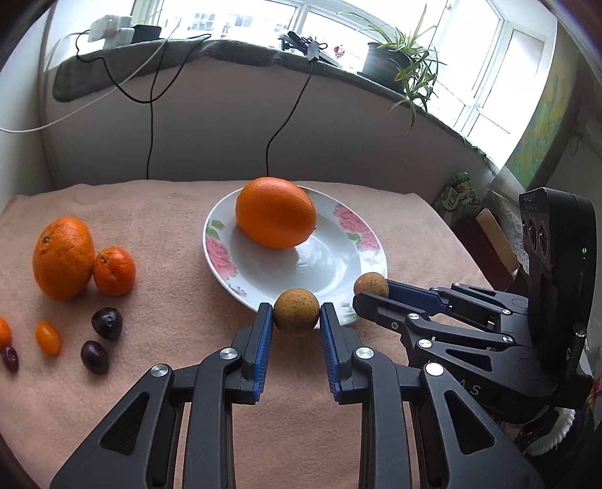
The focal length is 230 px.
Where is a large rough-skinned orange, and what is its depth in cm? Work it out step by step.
Location: (274, 211)
Edges: (241, 190), (309, 236)
Size in the image = √((309 - 241)² + (236 - 190)²) = 82 px
True size ≈ 7.4 cm
Distance from the camera = focal length · true size / size in the image = 230 · 7.4 / 82 = 20.8 cm
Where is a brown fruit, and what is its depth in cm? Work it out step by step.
Location: (297, 306)
Edges: (296, 288), (296, 336)
Size in the image = 336 - 288 = 48 px
True size ≈ 2.6 cm
Distance from the camera = focal length · true size / size in the image = 230 · 2.6 / 48 = 12.5 cm
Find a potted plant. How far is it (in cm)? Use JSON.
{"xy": [404, 65], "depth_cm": 33.5}
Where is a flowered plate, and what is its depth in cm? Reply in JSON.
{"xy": [343, 248], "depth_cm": 25.2}
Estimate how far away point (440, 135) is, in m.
0.529
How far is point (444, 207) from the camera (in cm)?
74.2
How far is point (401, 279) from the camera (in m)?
0.264
